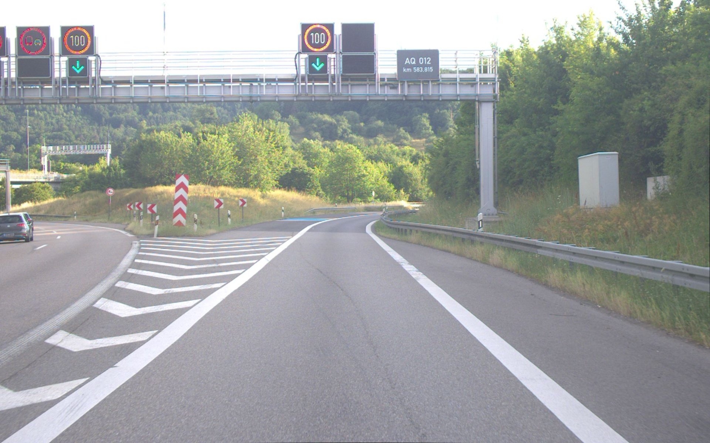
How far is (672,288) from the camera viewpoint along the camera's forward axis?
1679cm

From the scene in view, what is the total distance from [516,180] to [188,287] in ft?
131

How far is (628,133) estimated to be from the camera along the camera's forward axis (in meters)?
45.5

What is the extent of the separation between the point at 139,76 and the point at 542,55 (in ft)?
89.6

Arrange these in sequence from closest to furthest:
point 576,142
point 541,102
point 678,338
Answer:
point 678,338
point 576,142
point 541,102

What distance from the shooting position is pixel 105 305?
753 inches

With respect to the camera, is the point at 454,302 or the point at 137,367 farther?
the point at 454,302

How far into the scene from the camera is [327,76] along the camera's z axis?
170ft

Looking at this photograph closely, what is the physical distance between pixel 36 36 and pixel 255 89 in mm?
9227

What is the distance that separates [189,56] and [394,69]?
8582mm

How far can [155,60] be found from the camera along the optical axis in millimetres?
52227

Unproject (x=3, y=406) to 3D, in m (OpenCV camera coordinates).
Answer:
(-2.64, 1.42, 9.55)

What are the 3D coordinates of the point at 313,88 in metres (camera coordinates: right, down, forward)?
(-1.64, -5.28, 52.21)

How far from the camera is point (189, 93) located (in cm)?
5238

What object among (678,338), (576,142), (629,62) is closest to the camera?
(678,338)

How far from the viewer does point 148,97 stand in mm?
52318

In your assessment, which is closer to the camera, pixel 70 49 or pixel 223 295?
pixel 223 295

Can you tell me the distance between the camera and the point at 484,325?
16599 millimetres

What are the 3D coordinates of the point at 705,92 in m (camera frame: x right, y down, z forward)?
(9.66, -3.40, 34.67)

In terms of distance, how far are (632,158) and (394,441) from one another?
1426 inches

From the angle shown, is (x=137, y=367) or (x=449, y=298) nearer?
(x=137, y=367)

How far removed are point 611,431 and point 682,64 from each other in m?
35.1

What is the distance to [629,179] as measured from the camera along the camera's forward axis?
4436 centimetres
